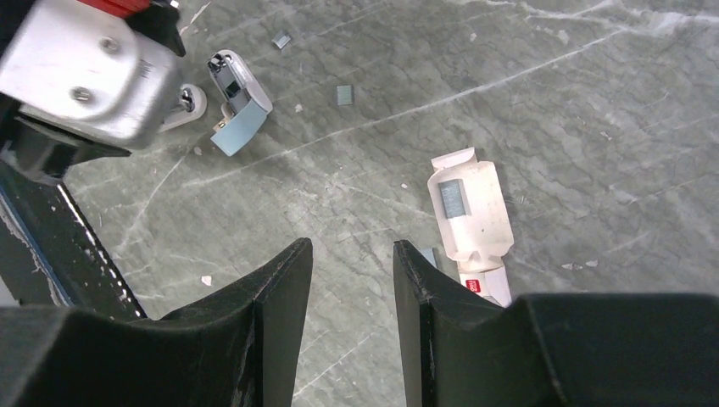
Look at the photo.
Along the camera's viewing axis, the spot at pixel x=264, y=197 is 11.3 inches out.
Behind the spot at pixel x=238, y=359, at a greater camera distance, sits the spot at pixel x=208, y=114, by 9.1 inches.
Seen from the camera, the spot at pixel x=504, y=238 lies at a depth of 9.1 inches.
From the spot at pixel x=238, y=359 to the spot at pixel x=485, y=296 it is 7.5 inches.
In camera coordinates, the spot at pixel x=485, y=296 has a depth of 8.9 inches.
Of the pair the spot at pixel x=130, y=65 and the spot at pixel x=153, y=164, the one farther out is the spot at pixel x=153, y=164.
